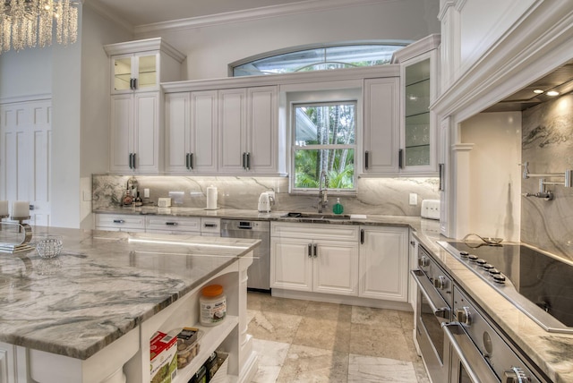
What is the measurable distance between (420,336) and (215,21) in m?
4.35

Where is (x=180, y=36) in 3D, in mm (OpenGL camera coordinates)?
(-1529, 2239, -4277)

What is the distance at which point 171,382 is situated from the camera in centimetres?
117

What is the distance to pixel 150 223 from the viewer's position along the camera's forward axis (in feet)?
11.9

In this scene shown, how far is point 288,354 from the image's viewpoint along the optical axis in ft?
7.38

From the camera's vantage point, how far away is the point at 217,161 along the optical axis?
3781mm

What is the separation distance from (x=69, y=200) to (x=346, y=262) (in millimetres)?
3501

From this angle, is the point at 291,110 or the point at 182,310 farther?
the point at 291,110

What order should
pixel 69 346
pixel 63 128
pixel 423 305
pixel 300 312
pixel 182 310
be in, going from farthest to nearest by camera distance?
pixel 63 128, pixel 300 312, pixel 423 305, pixel 182 310, pixel 69 346

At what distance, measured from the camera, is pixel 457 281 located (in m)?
1.29

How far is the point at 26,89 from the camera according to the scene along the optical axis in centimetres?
434

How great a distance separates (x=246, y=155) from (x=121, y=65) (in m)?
2.23

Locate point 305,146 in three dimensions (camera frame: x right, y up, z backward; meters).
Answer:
(0.25, 0.58, -3.83)

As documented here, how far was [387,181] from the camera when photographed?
11.7 feet

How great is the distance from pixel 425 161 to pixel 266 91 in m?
1.97

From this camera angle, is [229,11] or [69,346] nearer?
[69,346]

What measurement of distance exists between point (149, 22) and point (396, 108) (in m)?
3.67

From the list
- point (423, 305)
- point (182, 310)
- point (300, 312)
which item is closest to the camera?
point (182, 310)

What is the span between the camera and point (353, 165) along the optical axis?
3.69m

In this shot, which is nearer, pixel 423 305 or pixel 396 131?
pixel 423 305

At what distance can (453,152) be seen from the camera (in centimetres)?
208

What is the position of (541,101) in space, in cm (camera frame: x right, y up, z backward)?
(143, 51, -167)

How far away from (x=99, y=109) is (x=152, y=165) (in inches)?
40.5
